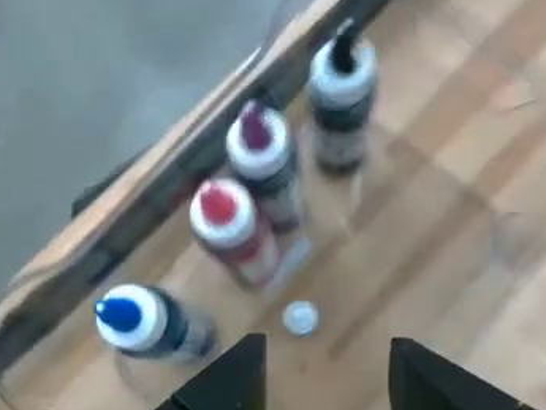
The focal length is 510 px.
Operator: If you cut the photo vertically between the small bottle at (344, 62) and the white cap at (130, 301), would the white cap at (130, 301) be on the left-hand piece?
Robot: yes
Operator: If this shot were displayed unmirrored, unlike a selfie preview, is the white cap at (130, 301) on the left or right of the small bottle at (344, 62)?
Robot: left
